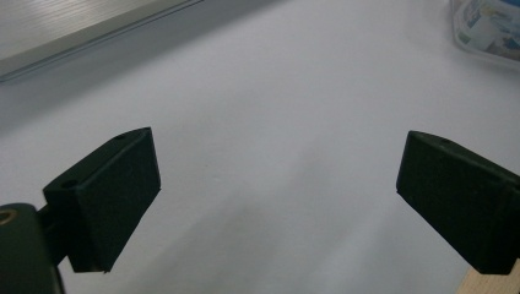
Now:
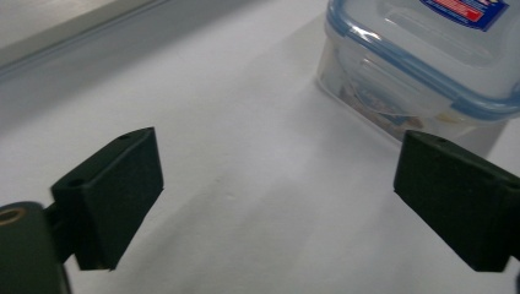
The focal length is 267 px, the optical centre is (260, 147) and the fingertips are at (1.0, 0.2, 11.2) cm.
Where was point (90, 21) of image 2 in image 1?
[97, 31]
